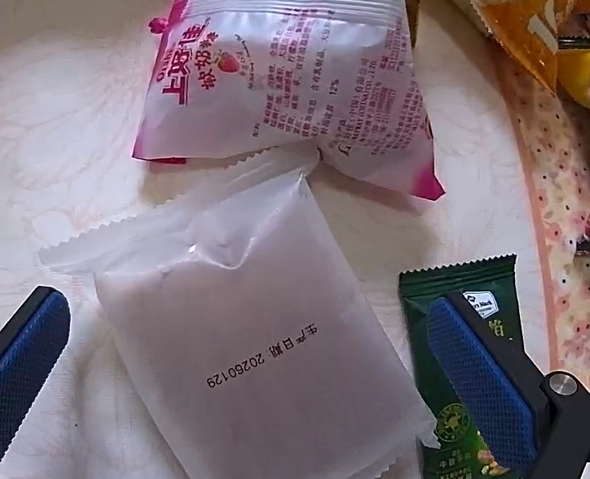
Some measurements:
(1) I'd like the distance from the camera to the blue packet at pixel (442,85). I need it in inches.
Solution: no blue packet visible
(2) Estimate depth: the flat white packet at pixel (251,337). I need it in inches.
Solution: 4.1
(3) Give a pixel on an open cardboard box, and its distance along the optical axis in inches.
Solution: no open cardboard box in view
(4) From where the camera sits, does the small green packet lie nearer than the point at (229,362)? (Y/N)
Solution: N
